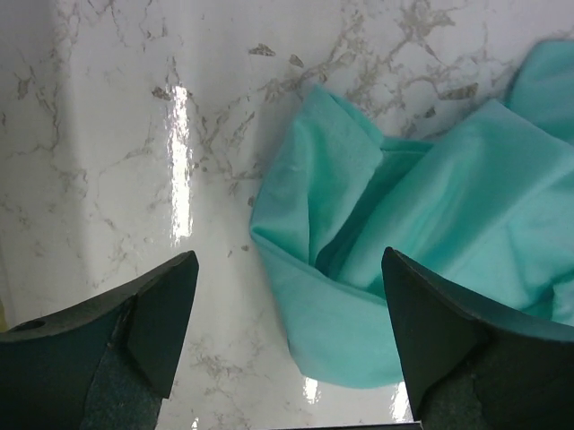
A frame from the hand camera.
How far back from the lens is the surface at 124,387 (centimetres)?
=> 8.6 centimetres
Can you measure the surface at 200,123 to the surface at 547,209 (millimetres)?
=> 224 millimetres
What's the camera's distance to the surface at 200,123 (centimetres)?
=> 20.9 centimetres
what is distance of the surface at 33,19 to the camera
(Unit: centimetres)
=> 17.9 centimetres
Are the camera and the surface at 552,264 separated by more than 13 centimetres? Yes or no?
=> Yes
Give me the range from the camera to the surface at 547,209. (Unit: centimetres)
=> 22.2 centimetres
